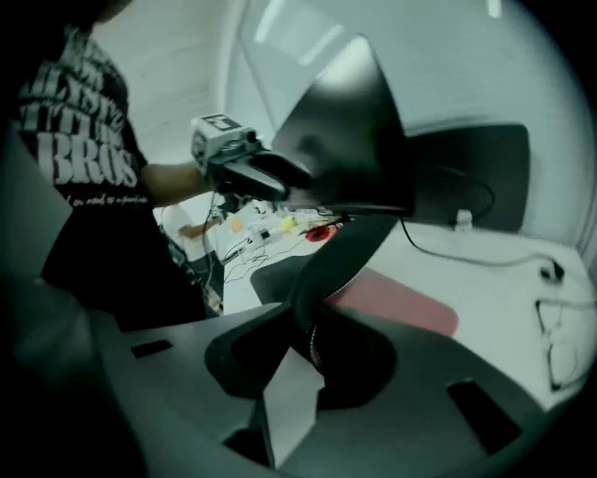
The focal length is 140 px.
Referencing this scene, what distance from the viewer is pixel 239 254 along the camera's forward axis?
70.3 cm

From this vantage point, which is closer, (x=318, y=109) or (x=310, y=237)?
(x=318, y=109)

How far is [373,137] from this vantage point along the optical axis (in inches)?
8.38

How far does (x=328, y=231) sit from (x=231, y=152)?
0.426m

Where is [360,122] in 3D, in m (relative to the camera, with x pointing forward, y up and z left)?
(0.217, 0.217, -0.114)

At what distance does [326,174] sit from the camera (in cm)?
38.9

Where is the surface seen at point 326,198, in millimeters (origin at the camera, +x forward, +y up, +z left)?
(443, 119, -83)

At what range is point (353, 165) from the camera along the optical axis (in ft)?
0.950

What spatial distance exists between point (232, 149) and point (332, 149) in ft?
0.812

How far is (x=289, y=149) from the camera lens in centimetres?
50.4

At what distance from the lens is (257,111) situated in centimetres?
83.9

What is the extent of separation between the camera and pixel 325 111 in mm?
271

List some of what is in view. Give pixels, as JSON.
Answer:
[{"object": "white table", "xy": [504, 294]}, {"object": "desk mat", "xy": [396, 303]}]

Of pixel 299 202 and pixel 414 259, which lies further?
pixel 299 202

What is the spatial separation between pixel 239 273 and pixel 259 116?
1.100 meters

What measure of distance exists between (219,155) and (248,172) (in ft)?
0.216

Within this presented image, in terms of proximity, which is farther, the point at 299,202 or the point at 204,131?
the point at 299,202

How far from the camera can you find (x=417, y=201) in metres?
0.211
